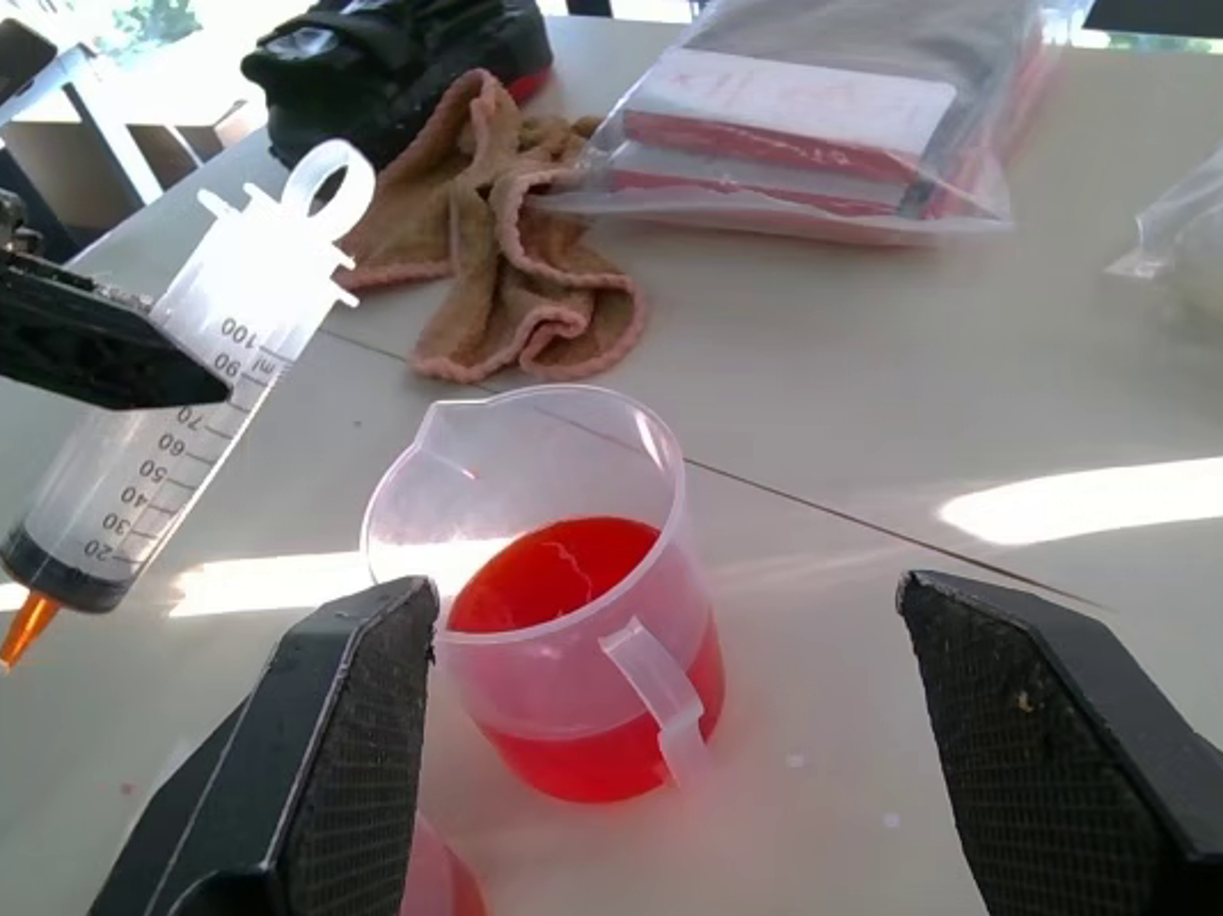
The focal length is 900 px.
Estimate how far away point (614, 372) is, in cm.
44.5
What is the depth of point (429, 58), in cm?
59.3
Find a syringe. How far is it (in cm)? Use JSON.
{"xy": [243, 308], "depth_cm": 25.4}
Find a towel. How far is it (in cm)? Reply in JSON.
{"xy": [539, 298], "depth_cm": 46.2}
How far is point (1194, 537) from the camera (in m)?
0.313
